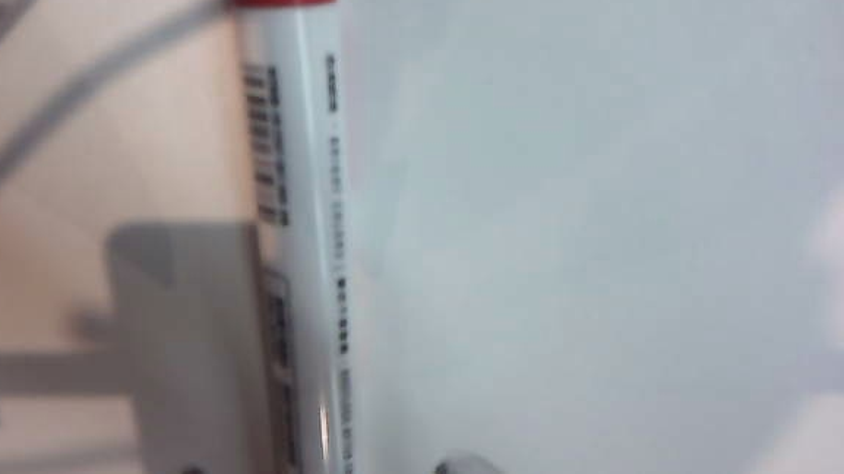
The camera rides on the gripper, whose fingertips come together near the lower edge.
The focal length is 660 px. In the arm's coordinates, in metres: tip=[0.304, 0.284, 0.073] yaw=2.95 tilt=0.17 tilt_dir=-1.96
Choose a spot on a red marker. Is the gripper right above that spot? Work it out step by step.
Red marker: pixel (304, 230)
Where the gripper would land: (332, 367)
Gap right in the image: about -0.004 m
Gap up in the image: about 0.027 m
Image right, in the arm's axes = (cos(yaw), sin(yaw)) = (cos(2.95), sin(2.95)) = (-0.982, 0.190)
Image up, in the arm's axes = (-sin(yaw), cos(yaw)) = (-0.190, -0.982)
Move = gap right * image right + gap up * image up = -0.004 * (-0.982, 0.190) + 0.027 * (-0.190, -0.982) = (-0.001, -0.027) m
Goal = tip + move = (0.304, 0.284) + (-0.001, -0.027) = (0.303, 0.257) m
Distance to move = sqrt((-0.001)^2 + (-0.027)^2) = 0.027 m
Lined up (within 0.02 m)? 0.027 >= 0.02, so no
